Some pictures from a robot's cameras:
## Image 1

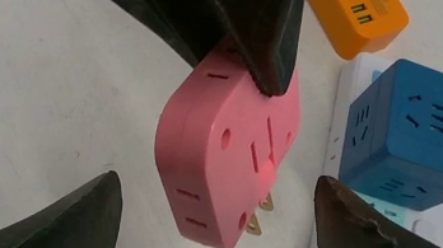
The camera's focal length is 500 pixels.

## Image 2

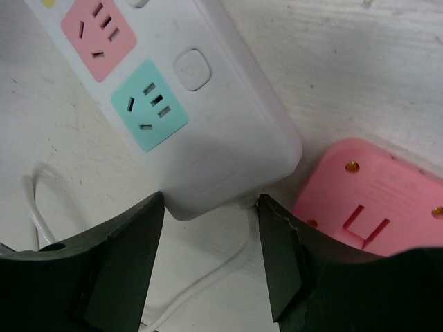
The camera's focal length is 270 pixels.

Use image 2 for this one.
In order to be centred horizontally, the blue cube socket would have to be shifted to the right.
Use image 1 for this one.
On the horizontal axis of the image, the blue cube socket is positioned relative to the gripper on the right.
